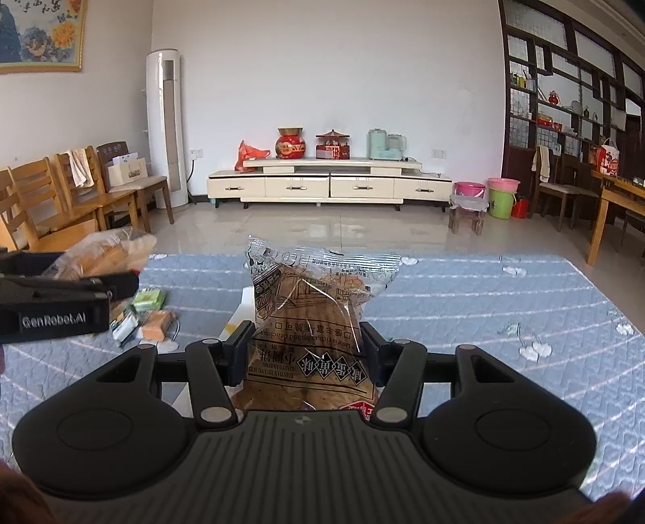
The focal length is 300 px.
[INFO] the spot at pixel (110, 170) camera depth: 1.77 metres.
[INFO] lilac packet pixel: Not in frame.
[INFO] pixel of the tall white air conditioner: (167, 129)
[INFO] the spot at pixel (487, 241) camera depth: 1.83 metres.
